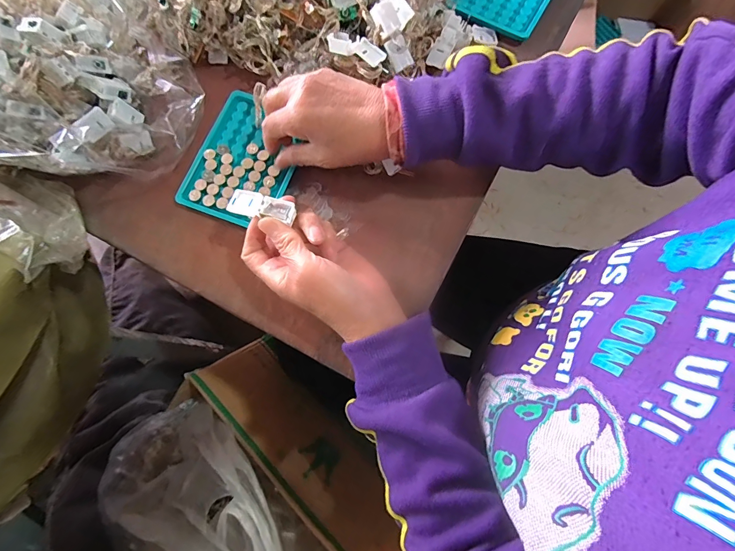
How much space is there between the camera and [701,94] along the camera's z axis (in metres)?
0.230

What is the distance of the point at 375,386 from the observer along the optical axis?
27.2 cm

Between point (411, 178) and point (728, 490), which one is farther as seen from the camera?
point (411, 178)

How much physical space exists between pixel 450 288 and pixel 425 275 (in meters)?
0.272

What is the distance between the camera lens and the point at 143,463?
58.2 cm

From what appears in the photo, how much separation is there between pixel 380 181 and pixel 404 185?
0.023m

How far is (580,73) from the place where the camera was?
264mm

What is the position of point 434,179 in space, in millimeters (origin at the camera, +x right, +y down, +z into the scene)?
(65, -93, 359)

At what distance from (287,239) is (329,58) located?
0.620 feet

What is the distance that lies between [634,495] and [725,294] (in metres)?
0.103

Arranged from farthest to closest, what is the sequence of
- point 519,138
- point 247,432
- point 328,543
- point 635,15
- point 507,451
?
point 635,15 > point 247,432 > point 328,543 > point 519,138 > point 507,451

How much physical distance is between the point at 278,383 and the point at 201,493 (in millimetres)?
188

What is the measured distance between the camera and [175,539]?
452mm

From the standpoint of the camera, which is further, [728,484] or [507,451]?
[507,451]

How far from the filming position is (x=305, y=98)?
11.08 inches

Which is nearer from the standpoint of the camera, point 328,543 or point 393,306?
point 393,306

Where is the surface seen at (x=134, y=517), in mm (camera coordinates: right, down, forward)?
(-324, 336, 517)

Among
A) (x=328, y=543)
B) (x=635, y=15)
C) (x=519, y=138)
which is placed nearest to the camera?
(x=519, y=138)

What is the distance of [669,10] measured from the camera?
1.140m

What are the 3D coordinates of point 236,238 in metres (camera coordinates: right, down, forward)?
(-0.122, -0.035, 0.348)

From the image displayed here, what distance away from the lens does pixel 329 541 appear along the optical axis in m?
0.480

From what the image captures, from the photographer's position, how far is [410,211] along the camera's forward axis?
34.9 centimetres

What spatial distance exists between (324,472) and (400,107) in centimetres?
49.5
